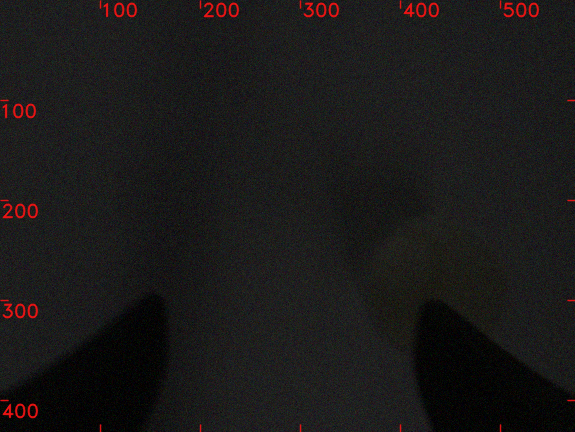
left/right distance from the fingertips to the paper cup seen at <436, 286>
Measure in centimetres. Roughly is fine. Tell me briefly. 10 centimetres to the right.
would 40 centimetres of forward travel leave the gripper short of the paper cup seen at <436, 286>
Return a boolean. False
